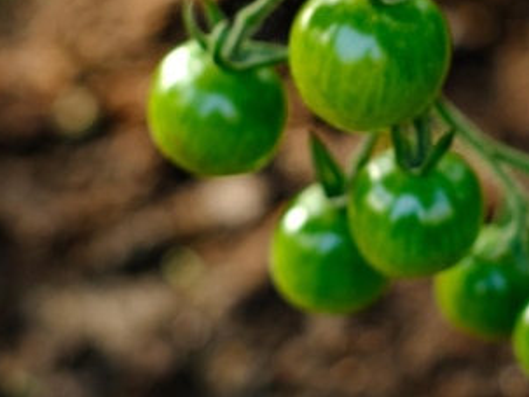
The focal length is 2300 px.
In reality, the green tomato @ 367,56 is one inch wide.
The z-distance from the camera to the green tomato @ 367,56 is fifteen inches.
